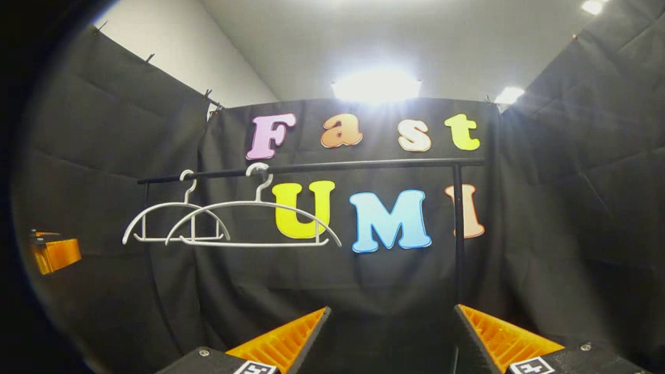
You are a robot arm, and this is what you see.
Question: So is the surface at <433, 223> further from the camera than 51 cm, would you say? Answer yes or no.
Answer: Yes

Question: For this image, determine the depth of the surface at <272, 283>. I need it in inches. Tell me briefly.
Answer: The range from the camera to the surface at <272, 283> is 41.4 in.

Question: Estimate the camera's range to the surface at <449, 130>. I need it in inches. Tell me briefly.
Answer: The distance from the camera to the surface at <449, 130> is 49.2 in.

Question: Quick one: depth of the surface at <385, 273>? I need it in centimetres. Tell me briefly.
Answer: In this image, the depth of the surface at <385, 273> is roughly 98.9 cm.

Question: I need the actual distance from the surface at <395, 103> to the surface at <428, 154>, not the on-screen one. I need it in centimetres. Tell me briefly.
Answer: Measured point to point, the surface at <395, 103> and the surface at <428, 154> are 44.8 cm apart.

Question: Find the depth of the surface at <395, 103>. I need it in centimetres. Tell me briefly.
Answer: The distance between the lens and the surface at <395, 103> is 138.6 cm.

